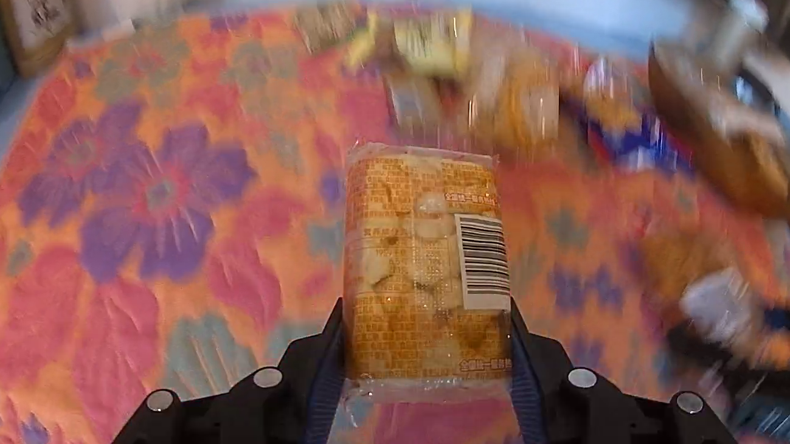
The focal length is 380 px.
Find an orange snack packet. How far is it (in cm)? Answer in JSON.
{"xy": [424, 258], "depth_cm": 10.6}
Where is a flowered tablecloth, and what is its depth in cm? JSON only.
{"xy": [138, 239], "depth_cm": 15.4}
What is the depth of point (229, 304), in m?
0.150
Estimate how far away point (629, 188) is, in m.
0.257
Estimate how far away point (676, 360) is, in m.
0.174
